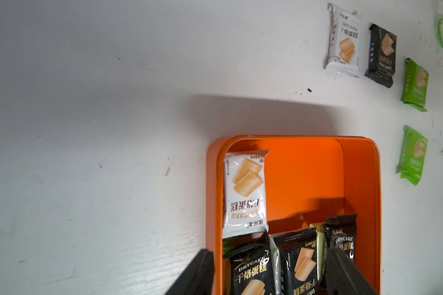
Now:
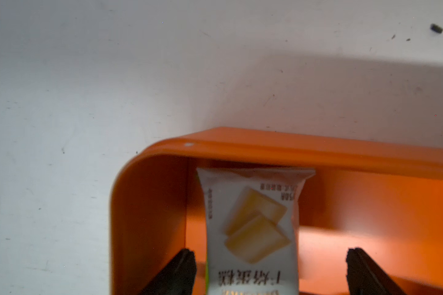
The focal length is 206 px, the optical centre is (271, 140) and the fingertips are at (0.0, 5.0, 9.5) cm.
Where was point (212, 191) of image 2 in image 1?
[229, 161]
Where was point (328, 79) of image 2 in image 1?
[274, 110]
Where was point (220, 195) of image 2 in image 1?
[232, 163]
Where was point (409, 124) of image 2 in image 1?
[305, 128]
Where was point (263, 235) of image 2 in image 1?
[251, 180]
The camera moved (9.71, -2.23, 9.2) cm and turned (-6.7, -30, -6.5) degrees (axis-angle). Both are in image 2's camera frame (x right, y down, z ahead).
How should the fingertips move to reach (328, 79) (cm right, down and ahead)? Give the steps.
In image 1: (274, 110)
Lens distortion: small
Without the rotation = (274, 110) rotated by (6.7, 30, 6.5) degrees = (402, 85)
Disparity in x = 402 − 328 = 74 px
Pixels from centre = 402 − 271 = 131 px
Depth = (focal length × move right − pixels from centre × move ahead) ÷ disparity = (206 × 9.71 − 131 × 9.2) ÷ 74 = (2000.26 − 1205.2) ÷ 74 = 795.06 ÷ 74 = 10.7 cm
Right of the camera ≈ 3.0 cm
Down from the camera ≈ -3.0 cm
Offset = (right, down, depth) − fingertips = (3.0, -3.0, 10.7) − (0.0, 5.0, 9.5) = (3.0, -8.0, 1.2) cm
Would the fingertips close on that exact spot? no
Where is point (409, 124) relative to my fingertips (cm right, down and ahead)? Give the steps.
In image 1: (305, 128)
Lens distortion: small
Without the rotation = (305, 128) rotated by (6.7, 30, 6.5) degrees = (445, 109)
Disparity in x = 445 − 409 = 36 px
Pixels from centre = 445 − 271 = 174 px
Depth = (focal length × move right − pixels from centre × move ahead) ÷ disparity = (206 × 9.71 − 174 × 9.2) ÷ 36 = (2000.26 − 1600.8) ÷ 36 = 399.46 ÷ 36 = 11.1 cm
Right of the camera = (x − centre x) × depth ÷ focal length = (409 − 271) × 11.1 ÷ 206 = 7.4 cm
Down from the camera = (y − centre y) × depth ÷ focal length = (124 − 140) × 11.1 ÷ 206 = -0.9 cm
Offset = (right, down, depth) − fingertips = (7.4, -0.9, 11.1) − (0.0, 5.0, 9.5) = (7.4, -5.9, 1.6) cm
Would the fingertips close on that exact spot? no
